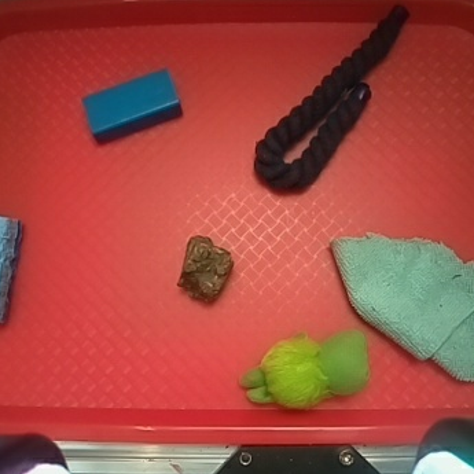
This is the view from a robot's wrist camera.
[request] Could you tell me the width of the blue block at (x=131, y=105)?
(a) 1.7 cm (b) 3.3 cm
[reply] (b)
